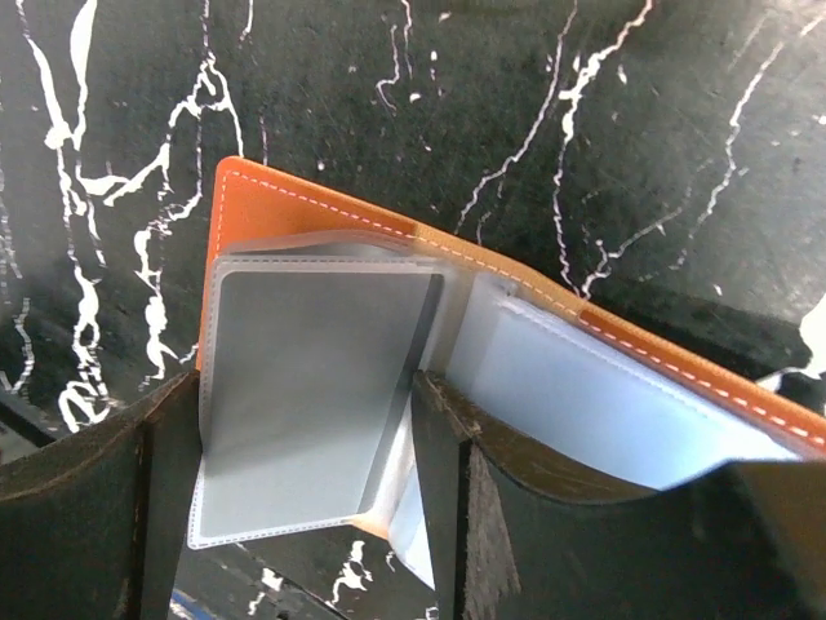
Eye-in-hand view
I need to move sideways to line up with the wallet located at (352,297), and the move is 1.1 centimetres to the right.
